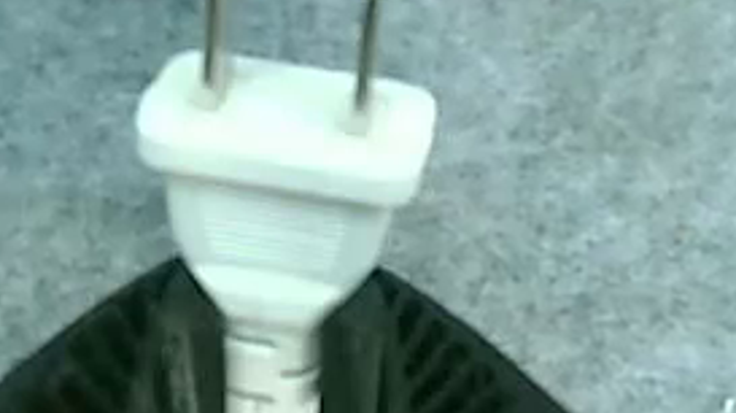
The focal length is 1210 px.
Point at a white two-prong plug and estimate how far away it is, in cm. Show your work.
Position in the image: (289, 163)
Opposite edges: (139, 135), (383, 236)
Size in pixels = sqrt((383 - 139)**2 + (236 - 135)**2) = 264 px
Real size ~ 2.4 cm
Depth = focal length * real size / size in pixels = 1210 * 2.4 / 264 = 11.0 cm
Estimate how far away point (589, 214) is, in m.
0.147
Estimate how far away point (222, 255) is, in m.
0.112
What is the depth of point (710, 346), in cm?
15.3
